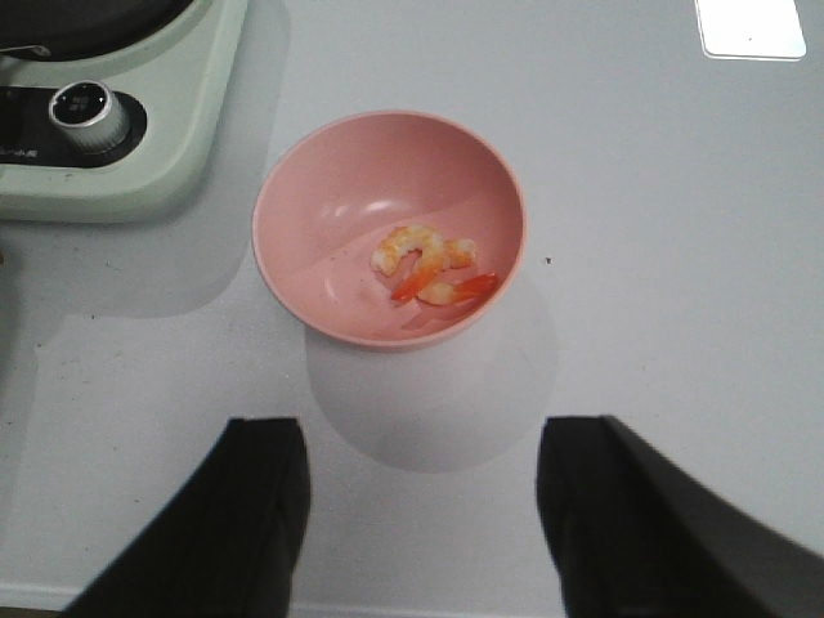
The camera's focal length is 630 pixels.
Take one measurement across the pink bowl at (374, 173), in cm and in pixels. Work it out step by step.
Actual span ≈ 13.3 cm
Edge pixels: (252, 231), (524, 231)
Span in the image = 524 - 252 = 272 px
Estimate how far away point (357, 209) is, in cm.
36.2
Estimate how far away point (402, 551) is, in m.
0.301
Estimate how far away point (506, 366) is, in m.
0.339
